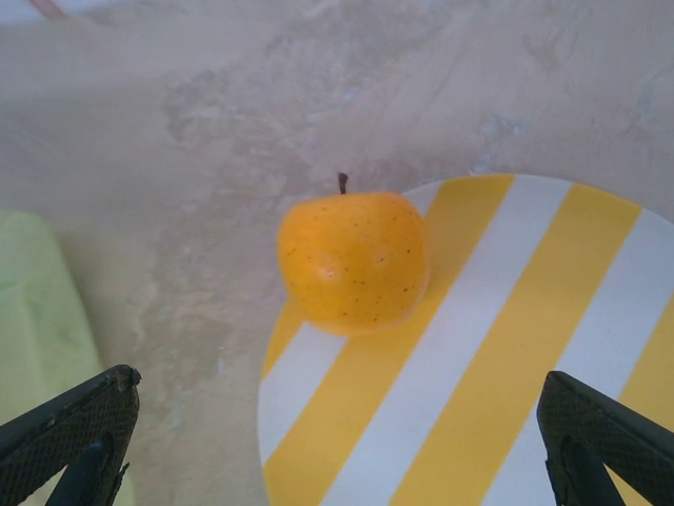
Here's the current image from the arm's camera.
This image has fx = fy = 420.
**Which vertical edge of the picture, right or left, is nearest to the striped plate near (506, 349)?**
right

**Is a right pan the correct fix for the striped plate near (506, 349) being off-centre?**
yes

